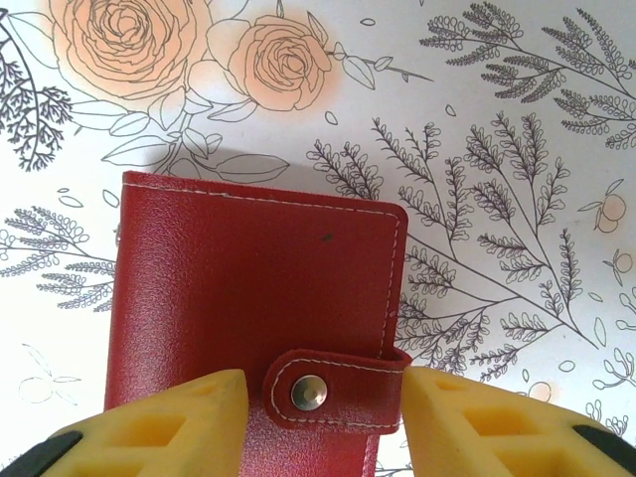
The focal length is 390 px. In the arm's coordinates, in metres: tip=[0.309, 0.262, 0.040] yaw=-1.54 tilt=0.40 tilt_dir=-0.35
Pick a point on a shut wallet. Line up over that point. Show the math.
Shut wallet: pixel (248, 288)
Going straight down, the gripper lands at: (325, 384)
Error right in the picture ≈ -0.017 m
Error up in the picture ≈ 0.024 m
Picture right, in the arm's axes = (cos(yaw), sin(yaw)) = (cos(-1.54), sin(-1.54)) = (0.031, -1.000)
Picture up, in the arm's axes = (-sin(yaw), cos(yaw)) = (1.000, 0.031)
Move = error right × picture right + error up × picture up = -0.017 × (0.031, -1.000) + 0.024 × (1.000, 0.031) = (0.023, 0.018) m
New position = tip + move = (0.309, 0.262) + (0.023, 0.018) = (0.332, 0.280) m
Length of the move = √(0.023² + 0.018²) = 0.029 m
Already lined up (within 0.02 m)? 0.029 ≥ 0.02, so no
